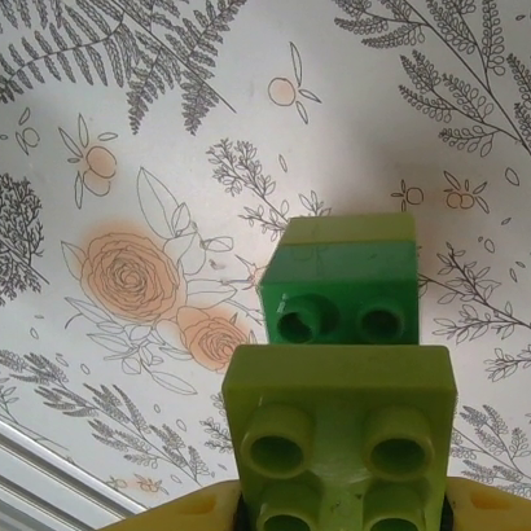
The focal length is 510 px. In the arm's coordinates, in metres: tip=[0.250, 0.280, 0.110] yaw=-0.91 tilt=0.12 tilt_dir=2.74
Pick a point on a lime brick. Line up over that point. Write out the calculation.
Lime brick: pixel (339, 479)
Where the gripper would land: (343, 503)
Error right in the image ≈ 0.000 m
Error up in the image ≈ 0.015 m
Image right, in the arm's axes = (cos(yaw), sin(yaw)) = (cos(-0.91), sin(-0.91)) = (0.614, -0.790)
Image up, in the arm's axes = (-sin(yaw), cos(yaw)) = (0.790, 0.614)
Move = error right × image right + error up × image up = 0.000 × (0.614, -0.790) + 0.015 × (0.790, 0.614) = (0.012, 0.009) m
Goal = tip + move = (0.250, 0.280) + (0.012, 0.009) = (0.262, 0.289) m
Distance to move = √(0.012² + 0.009²) = 0.015 m
Lined up to begin with (within 0.02 m)? 0.015 < 0.02, so yes
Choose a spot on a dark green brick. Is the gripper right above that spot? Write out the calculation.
Dark green brick: pixel (339, 292)
Where the gripper would land: (343, 503)
Error right in the image ≈ -0.002 m
Error up in the image ≈ 0.033 m
Image right, in the arm's axes = (cos(yaw), sin(yaw)) = (cos(-0.91), sin(-0.91)) = (0.614, -0.790)
Image up, in the arm's axes = (-sin(yaw), cos(yaw)) = (0.790, 0.614)
Move = error right × image right + error up × image up = -0.002 × (0.614, -0.790) + 0.033 × (0.790, 0.614) = (0.025, 0.022) m
Goal = tip + move = (0.250, 0.280) + (0.025, 0.022) = (0.275, 0.302) m
Distance to move = √(0.025² + 0.022²) = 0.033 m
Lined up (within 0.02 m)? 0.033 ≥ 0.02, so no
